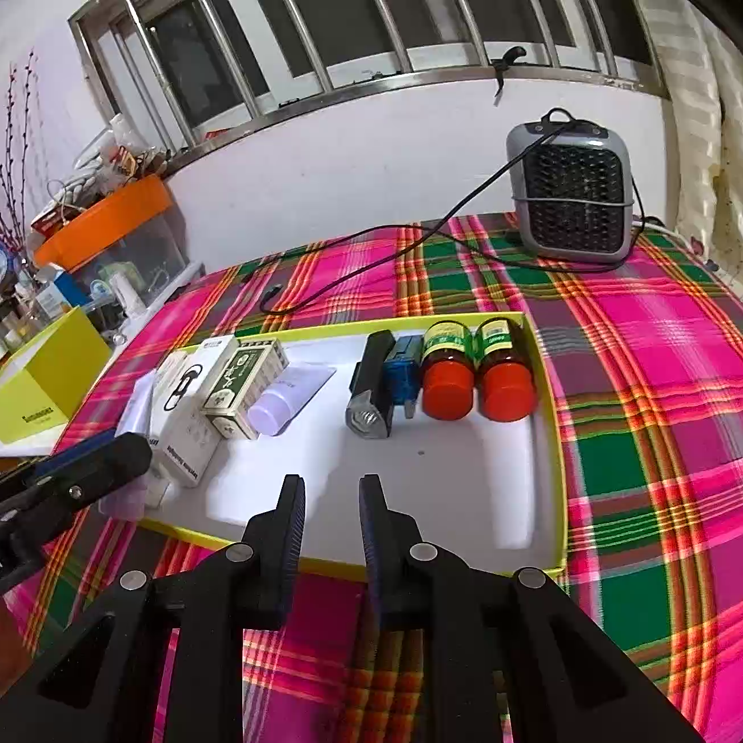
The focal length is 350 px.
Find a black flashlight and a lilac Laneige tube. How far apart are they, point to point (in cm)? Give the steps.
Black flashlight: at (372, 392), depth ≈ 18.1 cm
Lilac Laneige tube: at (289, 395), depth ≈ 21.4 cm
Gap across the image ≈ 4.7 cm
Depth gap = 21.4 - 18.1 = 3.3 cm
Distance = sqrt(gap across the image^2 + depth gap^2) = sqrt(4.7^2 + 3.3^2) = 5.7 cm
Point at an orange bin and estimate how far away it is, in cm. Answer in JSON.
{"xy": [103, 220], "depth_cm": 43.1}
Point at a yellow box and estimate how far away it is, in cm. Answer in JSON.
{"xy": [46, 389], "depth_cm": 33.2}
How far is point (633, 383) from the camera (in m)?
0.158
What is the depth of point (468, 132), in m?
0.449
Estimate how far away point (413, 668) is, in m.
0.108
